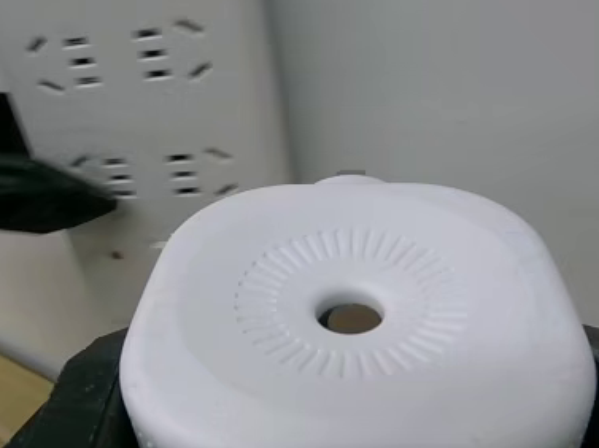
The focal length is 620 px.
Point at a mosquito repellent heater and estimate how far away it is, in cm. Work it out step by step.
Pixel: (358, 377)
Edges: (123, 388), (580, 435)
Apparent size = sqrt((580 - 123)**2 + (435 - 388)**2) = 459 px
Physical size ~ 5.0 cm
Depth = focal length * physical size / apparent size = 620 * 5.0 / 459 = 6.8 cm
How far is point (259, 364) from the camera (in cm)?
7.0
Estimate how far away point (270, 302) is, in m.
0.08
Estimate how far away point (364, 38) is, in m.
0.19
